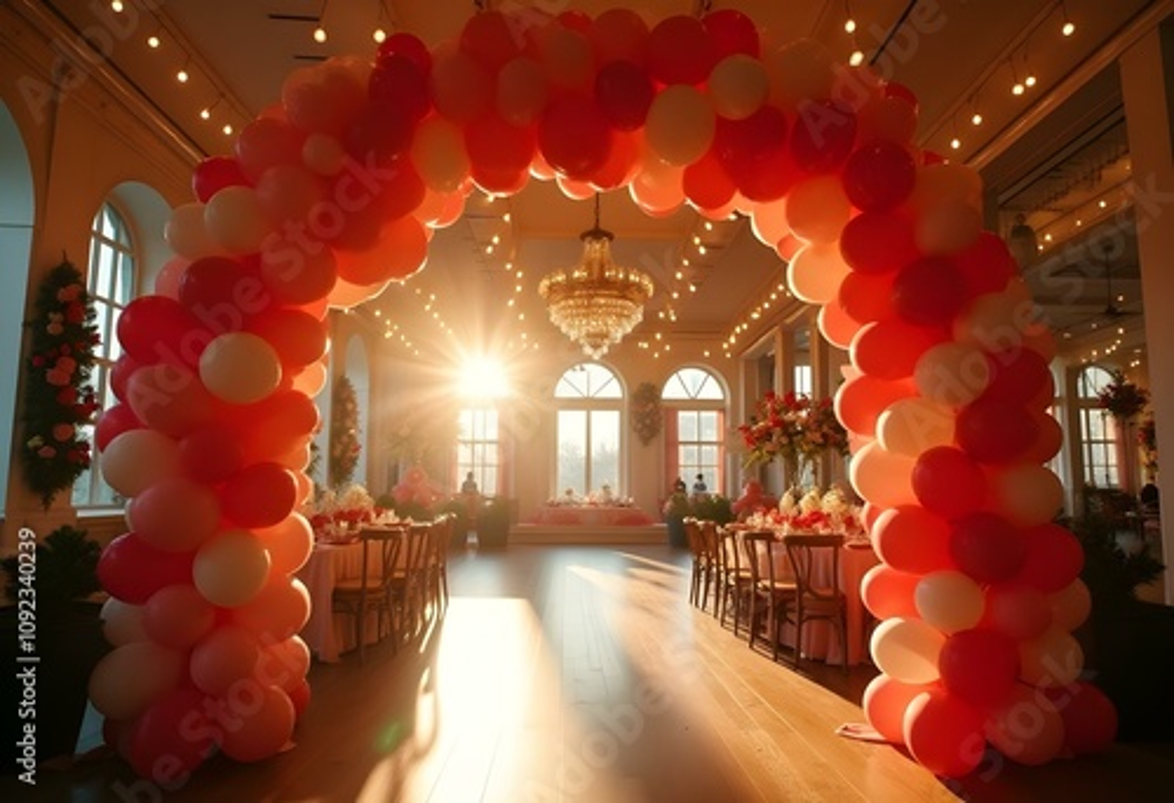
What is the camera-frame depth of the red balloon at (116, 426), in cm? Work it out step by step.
Edges: (95, 444), (137, 418)
Real size across the line of sight ~ 23.3 cm
Size in pixels = sqrt((137 - 95)**2 + (444 - 418)**2) = 49 px
Focal length ~ 770 px
Distance from the camera = focal length * real size / size in pixels = 770 * 23.3 / 49 = 366.1 cm
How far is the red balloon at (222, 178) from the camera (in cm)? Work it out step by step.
Edges: (192, 187), (241, 166)
Real size across the line of sight ~ 26.1 cm
Size in pixels = sqrt((241 - 192)**2 + (187 - 166)**2) = 53 px
Distance from the camera = focal length * real size / size in pixels = 770 * 26.1 / 53 = 379.2 cm
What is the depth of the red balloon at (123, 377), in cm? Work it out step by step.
Edges: (133, 358), (115, 397)
Real size across the line of sight ~ 19.7 cm
Size in pixels = sqrt((133 - 115)**2 + (397 - 358)**2) = 43 px
Distance from the camera = focal length * real size / size in pixels = 770 * 19.7 / 43 = 352.8 cm
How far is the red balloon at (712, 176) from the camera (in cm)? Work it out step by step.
Edges: (693, 163), (721, 208)
Real size across the line of sight ~ 26.8 cm
Size in pixels = sqrt((721 - 693)**2 + (208 - 163)**2) = 53 px
Distance from the camera = focal length * real size / size in pixels = 770 * 26.8 / 53 = 389.4 cm
